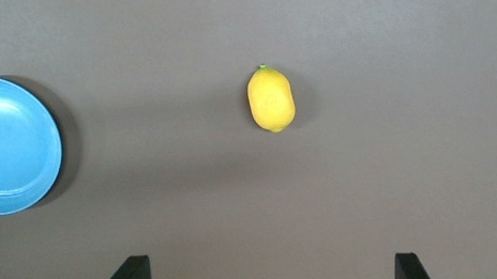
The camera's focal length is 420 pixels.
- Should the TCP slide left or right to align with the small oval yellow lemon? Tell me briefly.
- The small oval yellow lemon? left.
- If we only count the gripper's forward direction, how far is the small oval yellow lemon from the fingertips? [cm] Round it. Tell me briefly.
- About 38 cm along the axis.
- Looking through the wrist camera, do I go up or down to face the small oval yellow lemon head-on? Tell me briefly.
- Up, toward the small oval yellow lemon.
